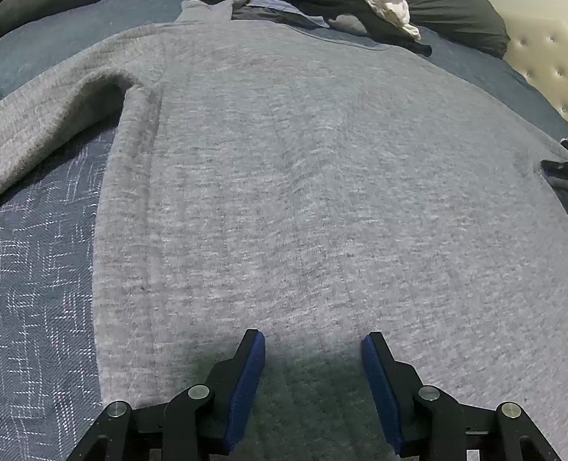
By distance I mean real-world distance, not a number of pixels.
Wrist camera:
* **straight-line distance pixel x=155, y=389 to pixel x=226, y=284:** 2.1 inches
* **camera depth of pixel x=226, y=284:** 4.8 inches
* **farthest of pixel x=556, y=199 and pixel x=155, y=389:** pixel x=556, y=199
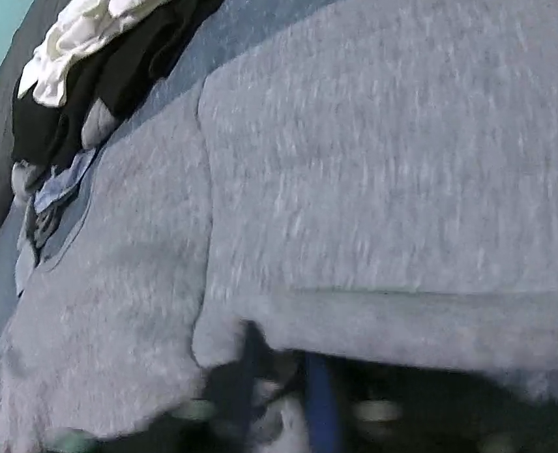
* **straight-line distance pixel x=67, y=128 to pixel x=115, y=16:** 5.7 inches
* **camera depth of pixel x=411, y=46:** 5.5 inches
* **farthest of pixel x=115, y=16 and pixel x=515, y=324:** pixel x=115, y=16
